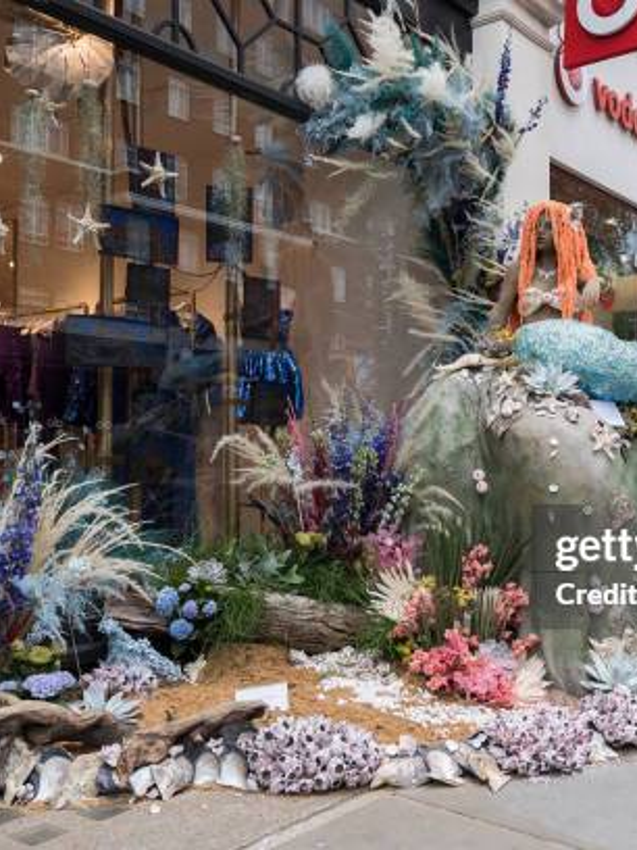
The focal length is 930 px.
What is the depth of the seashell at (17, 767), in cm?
301.8
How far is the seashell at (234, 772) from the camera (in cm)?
309.3
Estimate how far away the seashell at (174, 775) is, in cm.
302.9
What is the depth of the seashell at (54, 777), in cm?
297.7
